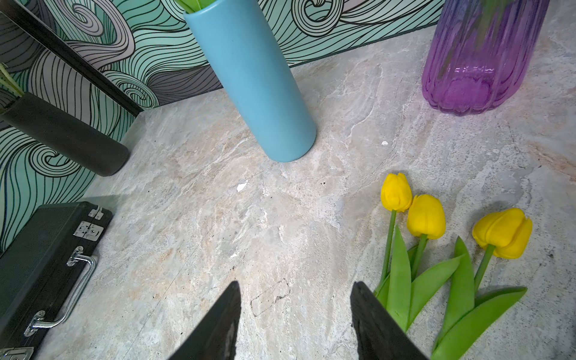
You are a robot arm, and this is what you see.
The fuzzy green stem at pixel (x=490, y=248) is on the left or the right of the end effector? Right
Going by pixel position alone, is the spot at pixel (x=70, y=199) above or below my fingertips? Above
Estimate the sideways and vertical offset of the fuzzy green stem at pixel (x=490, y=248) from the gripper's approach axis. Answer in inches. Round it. Right by 7 inches, down by 2 inches
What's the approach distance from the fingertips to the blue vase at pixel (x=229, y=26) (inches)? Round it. Roughly 7 inches
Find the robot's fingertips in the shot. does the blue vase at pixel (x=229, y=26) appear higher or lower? Higher
